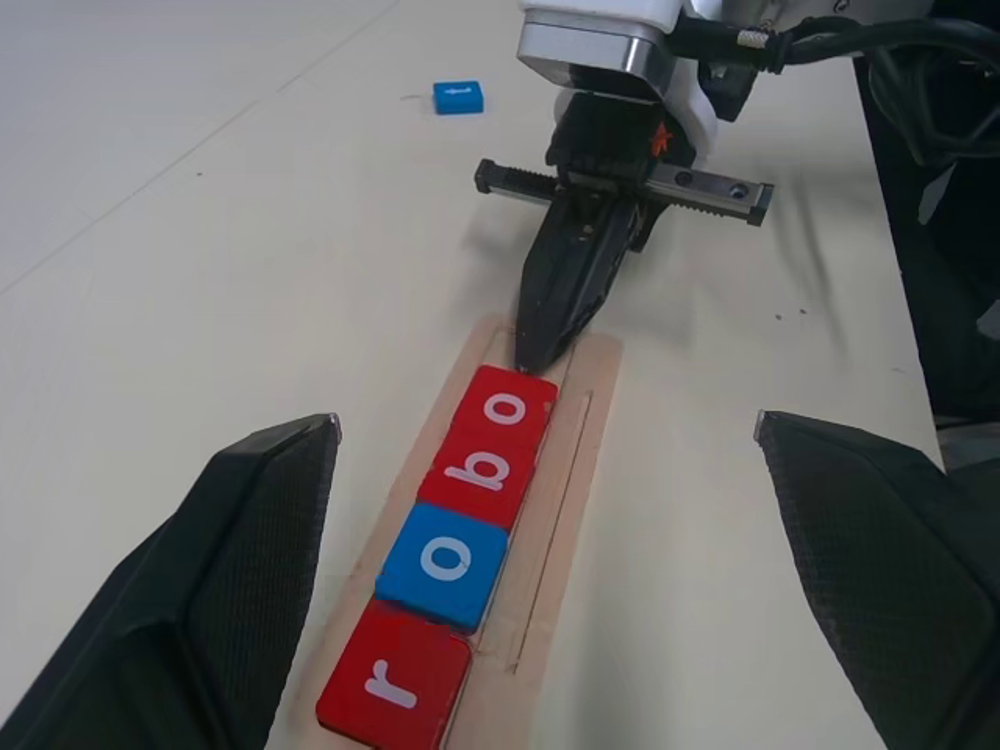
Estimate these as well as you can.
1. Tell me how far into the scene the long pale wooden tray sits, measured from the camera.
15.9 cm.
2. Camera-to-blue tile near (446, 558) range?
18.1 cm.
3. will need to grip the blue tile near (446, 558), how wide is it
3.2 cm.
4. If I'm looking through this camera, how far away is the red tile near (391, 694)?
15.7 cm.
